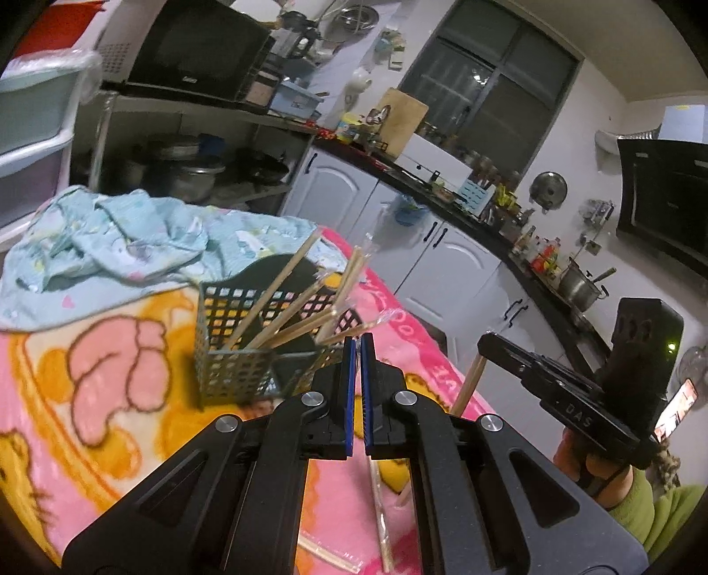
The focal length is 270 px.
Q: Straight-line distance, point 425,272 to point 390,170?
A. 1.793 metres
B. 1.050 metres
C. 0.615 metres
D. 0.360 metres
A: C. 0.615 metres
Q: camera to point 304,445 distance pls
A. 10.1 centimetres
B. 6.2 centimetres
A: B. 6.2 centimetres
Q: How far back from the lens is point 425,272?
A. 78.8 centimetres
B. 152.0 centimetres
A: B. 152.0 centimetres
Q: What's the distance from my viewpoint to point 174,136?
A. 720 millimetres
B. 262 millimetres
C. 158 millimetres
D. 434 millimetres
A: A. 720 millimetres
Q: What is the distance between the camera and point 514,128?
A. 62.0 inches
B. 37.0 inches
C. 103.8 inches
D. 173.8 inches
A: A. 62.0 inches
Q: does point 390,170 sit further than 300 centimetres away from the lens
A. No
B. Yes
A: A. No
